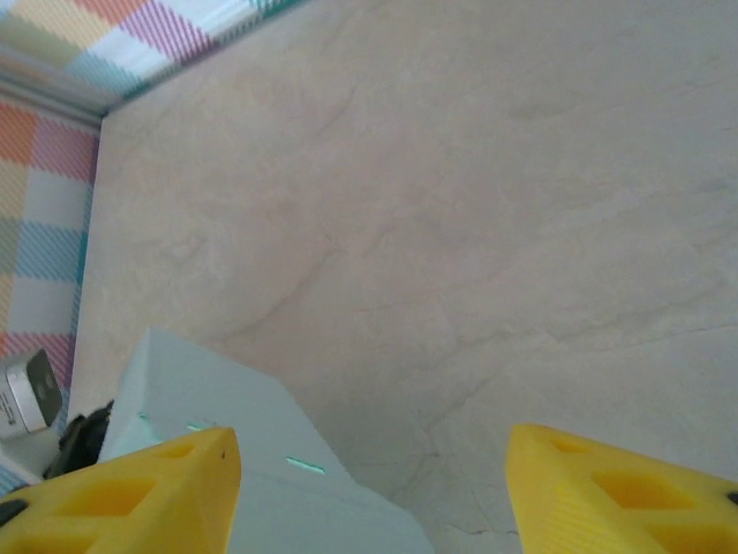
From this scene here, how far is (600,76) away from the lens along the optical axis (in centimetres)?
28.6

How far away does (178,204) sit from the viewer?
569mm

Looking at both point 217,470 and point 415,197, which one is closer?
point 217,470

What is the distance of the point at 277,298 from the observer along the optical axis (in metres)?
0.437

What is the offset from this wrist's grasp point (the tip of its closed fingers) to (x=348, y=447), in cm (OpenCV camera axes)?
(-1.3, 10.1, 27.3)

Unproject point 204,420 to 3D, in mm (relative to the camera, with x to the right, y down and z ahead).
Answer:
(-69, 61, 195)

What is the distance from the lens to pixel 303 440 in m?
0.237

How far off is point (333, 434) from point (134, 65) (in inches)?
23.47

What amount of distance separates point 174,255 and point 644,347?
501 millimetres

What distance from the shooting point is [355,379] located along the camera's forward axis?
1.213ft

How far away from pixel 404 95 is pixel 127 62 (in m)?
0.480

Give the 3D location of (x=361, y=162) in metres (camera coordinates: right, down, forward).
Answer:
(-0.002, -0.102, 0.396)

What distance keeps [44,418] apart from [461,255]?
11.11 inches

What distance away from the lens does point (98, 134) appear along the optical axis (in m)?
0.778

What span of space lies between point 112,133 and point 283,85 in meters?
0.399

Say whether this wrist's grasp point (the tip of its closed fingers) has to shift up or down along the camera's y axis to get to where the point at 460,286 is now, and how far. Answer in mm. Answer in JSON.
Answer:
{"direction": "up", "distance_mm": 29}

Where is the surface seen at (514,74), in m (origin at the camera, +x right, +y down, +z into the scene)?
(0.108, -0.145, 0.321)

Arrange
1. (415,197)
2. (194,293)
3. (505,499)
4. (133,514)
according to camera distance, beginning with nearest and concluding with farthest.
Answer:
(133,514)
(505,499)
(415,197)
(194,293)

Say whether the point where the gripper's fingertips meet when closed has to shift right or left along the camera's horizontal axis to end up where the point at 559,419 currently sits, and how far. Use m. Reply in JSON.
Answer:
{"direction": "right", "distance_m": 0.118}

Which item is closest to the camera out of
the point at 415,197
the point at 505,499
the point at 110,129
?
the point at 505,499

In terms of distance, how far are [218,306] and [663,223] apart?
0.409 m

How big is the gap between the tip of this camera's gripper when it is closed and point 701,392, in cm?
22.8

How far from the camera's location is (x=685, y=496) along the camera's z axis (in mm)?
63

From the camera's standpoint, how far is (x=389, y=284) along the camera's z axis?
14.27 inches

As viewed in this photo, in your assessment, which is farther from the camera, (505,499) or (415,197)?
(415,197)

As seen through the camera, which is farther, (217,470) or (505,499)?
(505,499)

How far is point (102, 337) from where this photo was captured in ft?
2.124
